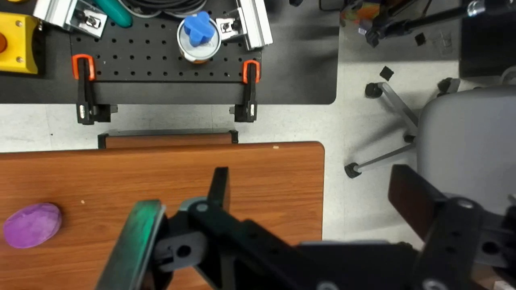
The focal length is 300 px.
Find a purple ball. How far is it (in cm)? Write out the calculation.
Location: (32, 224)
Edge pixels: (24, 207), (42, 243)
Size in the image = sqrt((42 - 24)^2 + (243 - 207)^2) = 40 px
Actual size: about 5.6 cm
Distance = focal length * actual size / size in the image = 300 * 5.6 / 40 = 42.0 cm
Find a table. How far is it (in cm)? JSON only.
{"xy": [274, 181], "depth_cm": 52.7}
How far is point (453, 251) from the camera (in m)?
0.085
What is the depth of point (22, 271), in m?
0.453
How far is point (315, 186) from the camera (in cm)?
54.7
